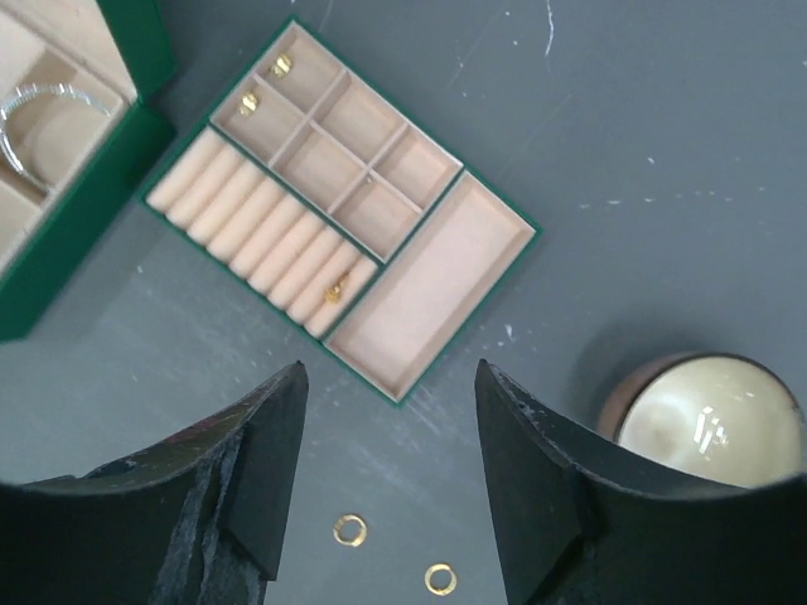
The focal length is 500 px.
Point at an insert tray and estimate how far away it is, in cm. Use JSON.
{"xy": [435, 284], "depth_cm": 34.4}
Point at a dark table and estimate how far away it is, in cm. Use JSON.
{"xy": [656, 165], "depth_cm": 36.2}
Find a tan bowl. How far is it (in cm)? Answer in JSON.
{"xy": [705, 422], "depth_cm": 34.5}
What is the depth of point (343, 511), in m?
0.347
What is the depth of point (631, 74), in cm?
35.8
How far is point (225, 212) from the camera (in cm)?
31.6
